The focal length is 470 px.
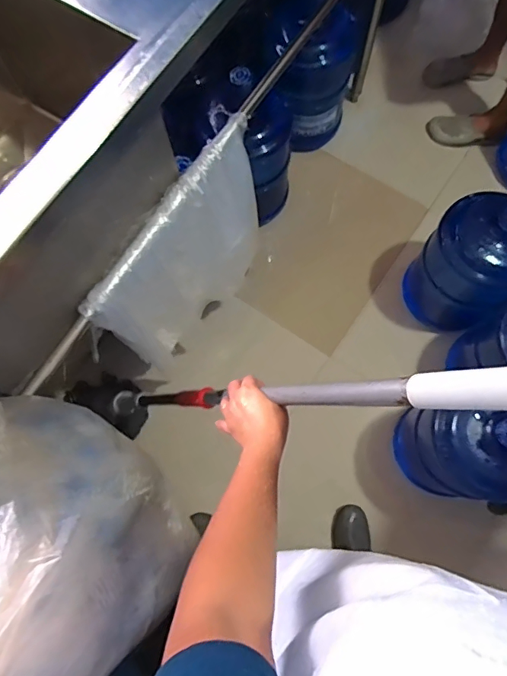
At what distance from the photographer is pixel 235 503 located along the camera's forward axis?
0.447 meters

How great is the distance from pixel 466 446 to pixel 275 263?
103.4 cm

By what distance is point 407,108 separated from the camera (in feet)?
5.099

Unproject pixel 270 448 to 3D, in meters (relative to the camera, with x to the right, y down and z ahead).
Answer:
(0.019, 0.120, 0.511)

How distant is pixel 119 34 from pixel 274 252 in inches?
45.87

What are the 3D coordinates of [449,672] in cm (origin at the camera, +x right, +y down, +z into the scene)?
(8.8, 15.0, 21.0)

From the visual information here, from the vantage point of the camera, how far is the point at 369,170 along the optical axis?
157.0 cm

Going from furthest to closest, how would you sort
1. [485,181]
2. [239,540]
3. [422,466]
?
[485,181] → [422,466] → [239,540]

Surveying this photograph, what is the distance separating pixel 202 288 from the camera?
3.572 ft

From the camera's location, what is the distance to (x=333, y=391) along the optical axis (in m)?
0.469

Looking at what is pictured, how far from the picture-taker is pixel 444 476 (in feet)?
3.291

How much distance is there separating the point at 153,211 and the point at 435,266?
2.249ft

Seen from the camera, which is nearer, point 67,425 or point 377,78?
point 67,425

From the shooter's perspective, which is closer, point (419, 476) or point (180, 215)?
point (180, 215)

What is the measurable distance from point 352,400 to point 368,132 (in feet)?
4.559

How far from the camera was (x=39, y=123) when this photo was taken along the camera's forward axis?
101.7 cm

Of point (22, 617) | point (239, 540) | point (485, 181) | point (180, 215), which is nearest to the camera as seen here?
point (239, 540)

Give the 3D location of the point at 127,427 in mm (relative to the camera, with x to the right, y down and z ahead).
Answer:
(-329, 233, 1222)

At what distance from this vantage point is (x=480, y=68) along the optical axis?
5.179ft

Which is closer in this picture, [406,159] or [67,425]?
[67,425]

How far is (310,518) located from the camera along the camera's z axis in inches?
77.45

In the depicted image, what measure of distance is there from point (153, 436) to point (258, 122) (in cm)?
93.9

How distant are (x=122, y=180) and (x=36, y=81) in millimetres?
338
